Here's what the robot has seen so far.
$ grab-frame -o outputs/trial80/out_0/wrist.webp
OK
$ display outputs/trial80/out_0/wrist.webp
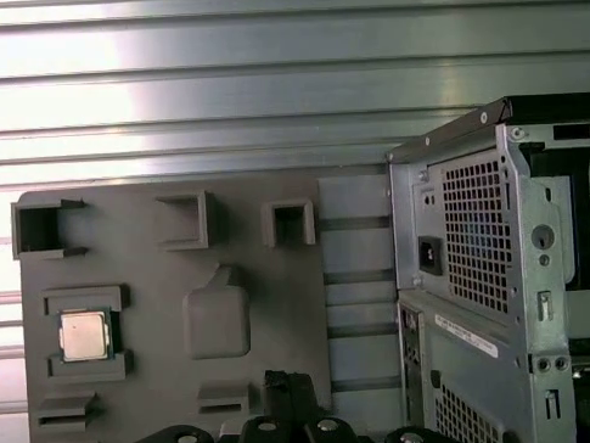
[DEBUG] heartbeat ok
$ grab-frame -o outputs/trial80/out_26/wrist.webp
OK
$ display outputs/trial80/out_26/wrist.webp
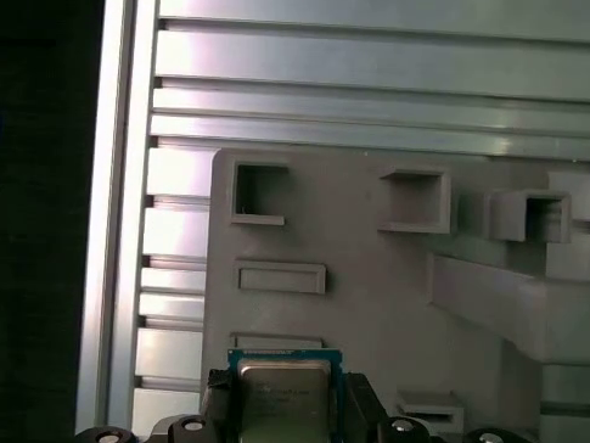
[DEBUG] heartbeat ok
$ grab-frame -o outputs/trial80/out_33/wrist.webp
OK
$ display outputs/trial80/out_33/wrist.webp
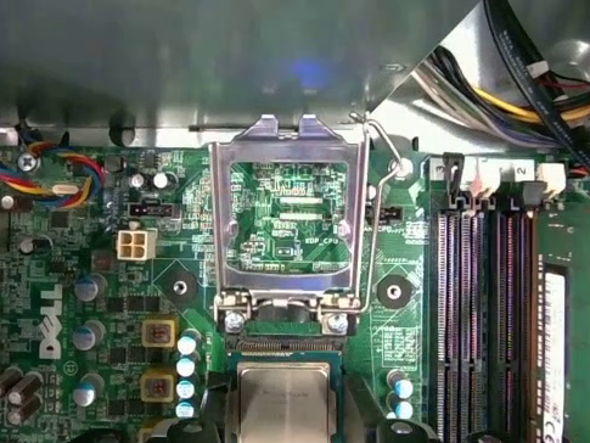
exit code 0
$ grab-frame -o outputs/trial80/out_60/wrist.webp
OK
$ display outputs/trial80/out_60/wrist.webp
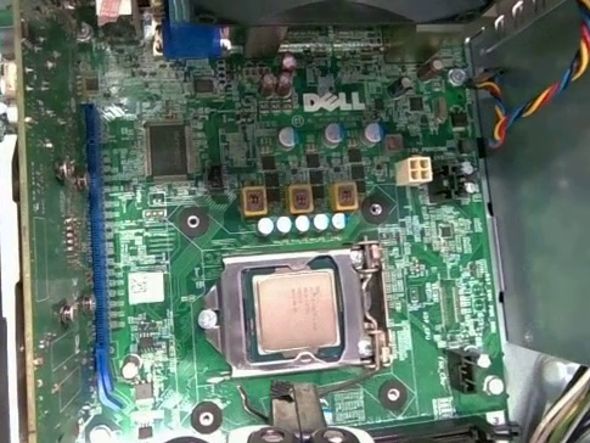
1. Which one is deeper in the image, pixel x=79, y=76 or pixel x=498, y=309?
pixel x=498, y=309
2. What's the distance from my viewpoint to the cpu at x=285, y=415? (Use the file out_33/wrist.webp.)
about 6.1 in
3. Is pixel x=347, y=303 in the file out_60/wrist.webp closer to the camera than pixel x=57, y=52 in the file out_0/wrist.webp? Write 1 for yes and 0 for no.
1
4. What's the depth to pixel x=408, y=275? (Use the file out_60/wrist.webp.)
about 8.1 in
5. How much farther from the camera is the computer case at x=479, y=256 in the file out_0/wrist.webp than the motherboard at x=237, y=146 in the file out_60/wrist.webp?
2.7 in
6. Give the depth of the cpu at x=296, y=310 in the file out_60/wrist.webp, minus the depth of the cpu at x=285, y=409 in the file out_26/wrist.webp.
1.6 in
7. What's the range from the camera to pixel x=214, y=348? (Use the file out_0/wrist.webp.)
about 8.3 in
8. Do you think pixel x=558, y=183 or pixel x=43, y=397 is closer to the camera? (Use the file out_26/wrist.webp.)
pixel x=558, y=183
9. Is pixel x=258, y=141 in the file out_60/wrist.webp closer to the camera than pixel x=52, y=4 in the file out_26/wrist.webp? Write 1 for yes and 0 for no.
1
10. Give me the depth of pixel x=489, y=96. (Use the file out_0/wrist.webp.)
about 14.7 in
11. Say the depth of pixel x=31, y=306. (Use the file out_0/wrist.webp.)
about 13.2 in
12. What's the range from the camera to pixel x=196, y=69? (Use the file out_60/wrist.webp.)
about 7.6 in
